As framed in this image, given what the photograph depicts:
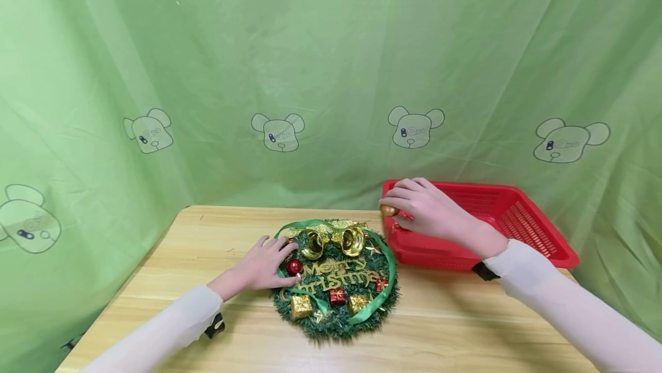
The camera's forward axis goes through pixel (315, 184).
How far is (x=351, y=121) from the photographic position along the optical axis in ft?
1.905

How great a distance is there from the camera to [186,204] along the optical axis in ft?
2.519

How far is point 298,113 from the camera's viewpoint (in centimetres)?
56.5

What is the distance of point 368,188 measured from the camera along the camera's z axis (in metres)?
0.727

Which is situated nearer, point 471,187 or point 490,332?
point 490,332

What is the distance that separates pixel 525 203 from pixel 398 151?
1.100ft

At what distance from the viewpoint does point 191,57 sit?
1.549ft

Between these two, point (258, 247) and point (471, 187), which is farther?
point (471, 187)

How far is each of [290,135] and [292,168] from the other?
0.367 ft

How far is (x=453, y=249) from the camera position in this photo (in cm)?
54.5

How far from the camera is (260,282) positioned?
477 mm

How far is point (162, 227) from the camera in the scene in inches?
26.39

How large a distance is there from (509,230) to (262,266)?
0.622 meters

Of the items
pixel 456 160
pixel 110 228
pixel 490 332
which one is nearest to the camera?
pixel 490 332

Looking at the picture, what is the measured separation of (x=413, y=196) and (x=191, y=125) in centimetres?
51.5

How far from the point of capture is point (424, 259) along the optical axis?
56.1 cm

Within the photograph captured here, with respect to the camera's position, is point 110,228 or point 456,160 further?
point 456,160

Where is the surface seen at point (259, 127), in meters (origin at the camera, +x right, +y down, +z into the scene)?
(-0.134, -0.151, 0.593)

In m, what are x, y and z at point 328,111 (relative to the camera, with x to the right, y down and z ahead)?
(0.030, -0.183, 0.564)

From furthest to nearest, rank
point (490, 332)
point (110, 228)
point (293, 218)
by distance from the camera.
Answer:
1. point (293, 218)
2. point (110, 228)
3. point (490, 332)

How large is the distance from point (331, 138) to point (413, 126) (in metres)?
0.193

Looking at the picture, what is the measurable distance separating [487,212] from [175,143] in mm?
864

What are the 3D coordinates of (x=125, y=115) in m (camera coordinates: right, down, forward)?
(-0.396, -0.161, 0.520)
